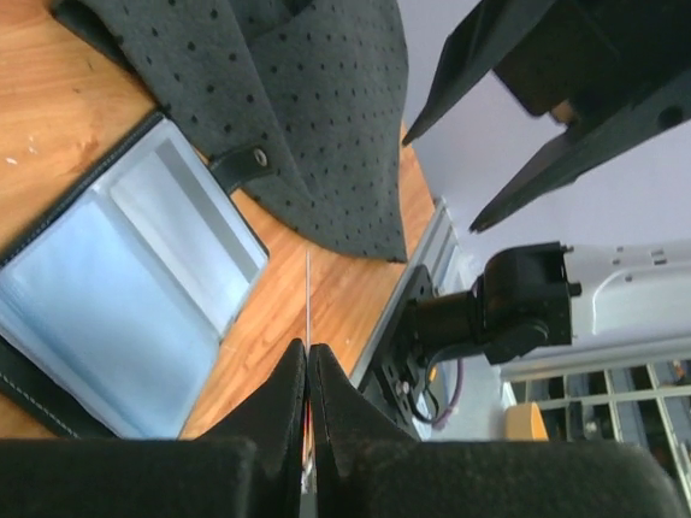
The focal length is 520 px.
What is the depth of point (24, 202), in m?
0.194
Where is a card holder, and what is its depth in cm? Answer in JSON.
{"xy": [87, 324], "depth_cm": 19.3}
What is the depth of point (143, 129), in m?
0.251
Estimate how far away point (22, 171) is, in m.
0.195
